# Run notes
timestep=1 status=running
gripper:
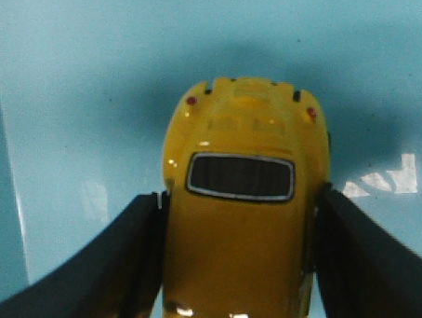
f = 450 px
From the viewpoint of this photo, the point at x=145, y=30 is 17.8 cm away.
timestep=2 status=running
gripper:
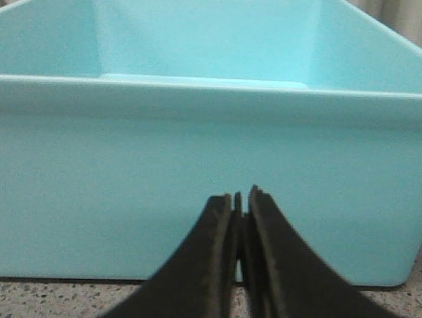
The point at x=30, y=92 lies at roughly 16.7 cm from the camera.
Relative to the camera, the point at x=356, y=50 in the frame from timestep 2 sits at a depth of 31.9 cm.
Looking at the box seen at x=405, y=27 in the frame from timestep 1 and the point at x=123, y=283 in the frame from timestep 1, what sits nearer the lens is the point at x=123, y=283 in the frame from timestep 1.
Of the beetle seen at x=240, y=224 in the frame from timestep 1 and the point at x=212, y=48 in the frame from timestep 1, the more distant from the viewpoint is the point at x=212, y=48 in the frame from timestep 1.
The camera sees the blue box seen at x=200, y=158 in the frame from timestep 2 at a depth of 18.1 cm.
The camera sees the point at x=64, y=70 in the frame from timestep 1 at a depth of 18.7 cm.
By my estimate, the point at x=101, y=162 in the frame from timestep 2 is 18.3 cm from the camera.
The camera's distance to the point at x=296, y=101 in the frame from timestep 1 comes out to 12.7 cm.
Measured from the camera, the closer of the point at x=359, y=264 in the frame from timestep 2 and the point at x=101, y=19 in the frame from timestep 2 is the point at x=359, y=264 in the frame from timestep 2.
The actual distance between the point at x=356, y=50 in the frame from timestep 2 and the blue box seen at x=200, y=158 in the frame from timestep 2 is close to 19.3 cm.
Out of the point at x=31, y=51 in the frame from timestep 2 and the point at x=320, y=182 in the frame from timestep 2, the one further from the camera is the point at x=31, y=51 in the frame from timestep 2.
